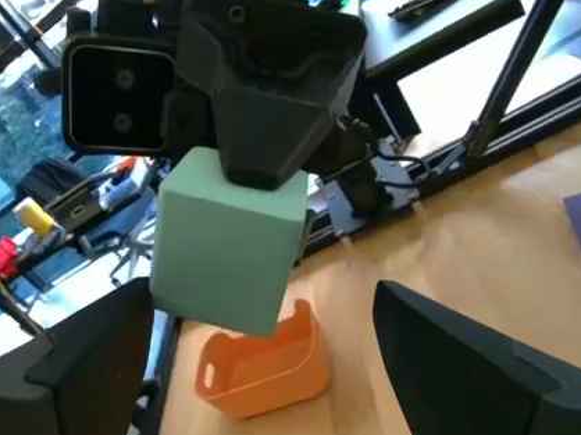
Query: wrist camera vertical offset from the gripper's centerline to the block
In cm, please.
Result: 1.8 up
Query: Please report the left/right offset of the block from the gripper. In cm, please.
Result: 0.9 to the left
